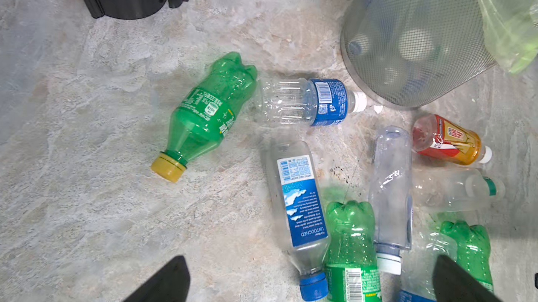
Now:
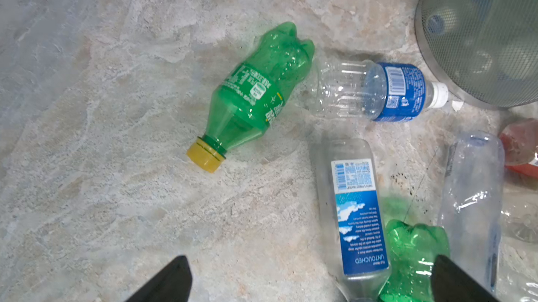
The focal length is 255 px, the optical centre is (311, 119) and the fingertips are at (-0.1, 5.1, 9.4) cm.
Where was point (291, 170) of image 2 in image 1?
[245, 174]
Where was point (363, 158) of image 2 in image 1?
[303, 154]
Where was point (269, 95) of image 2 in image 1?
[221, 112]
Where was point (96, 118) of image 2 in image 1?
[58, 147]
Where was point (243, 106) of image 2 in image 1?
[199, 122]
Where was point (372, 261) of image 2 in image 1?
[314, 233]
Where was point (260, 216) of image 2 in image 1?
[221, 215]
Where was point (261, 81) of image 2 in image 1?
[213, 101]
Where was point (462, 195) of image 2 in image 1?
[383, 176]
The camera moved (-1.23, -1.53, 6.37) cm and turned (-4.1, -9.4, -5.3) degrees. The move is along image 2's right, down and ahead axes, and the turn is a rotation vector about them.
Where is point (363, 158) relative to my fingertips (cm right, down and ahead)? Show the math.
Same point in image 1: (303, 154)
Lens distortion: small
Corrected for the turn = (303, 154) rotated by (4.1, 9.4, 5.3) degrees = (343, 137)
Parallax in y = 137 - 158 = -21 px
Pixels from centre = 137 - 119 = 18 px
Depth = (focal length * move down - pixels from centre * move ahead) / parallax = (255 * (-1.53) - 18 * 6.37) / (-21) = (-390.15 - 114.66) / (-21) = -504.81 / (-21) = 24.0 cm
Right of the camera ≈ 4.9 cm
Down from the camera ≈ 3.4 cm
Offset = (right, down, depth) - fingertips = (4.9, 3.4, 24.0) - (-0.1, 5.1, 9.4) = (5.0, -1.7, 14.6) cm
Between the fingers? no
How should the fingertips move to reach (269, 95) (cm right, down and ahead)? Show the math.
Same point in image 1: (221, 112)
Lens distortion: small
Corrected for the turn = (221, 112) rotated by (4.1, 9.4, 5.3) degrees = (267, 88)
Parallax in y = 88 - 95 = -7 px, too small to triangulate
Depth by eye ≈ 23.8 cm
Right of the camera = (x - centre x) * depth / focal length = (269 - 311) * 23.8 / 255 = -3.9 cm
Down from the camera = (y - centre y) * depth / focal length = (95 - 119) * 23.8 / 255 = -2.2 cm
Offset = (right, down, depth) - fingertips = (-3.9, -2.2, 23.8) - (-0.1, 5.1, 9.4) = (-3.8, -7.3, 14.4) cm
Between the fingers? no
